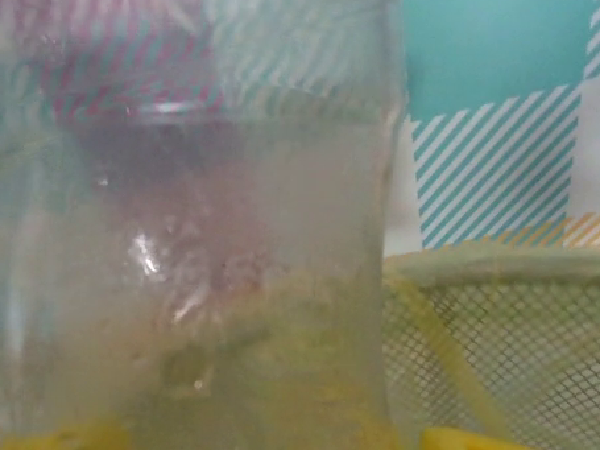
Q: For this image, is the spot at pixel [263, 44] less than 50 cm away from the camera?
(A) No
(B) Yes
A: B
Q: Need depth of the spot at pixel [530, 9] from the camera.
(A) 46.3 cm
(B) 25.1 cm
(C) 85.4 cm
(D) 157.6 cm
A: B
Q: Depth estimate for the spot at pixel [272, 115], please.
(A) 27.0 cm
(B) 16.7 cm
A: A
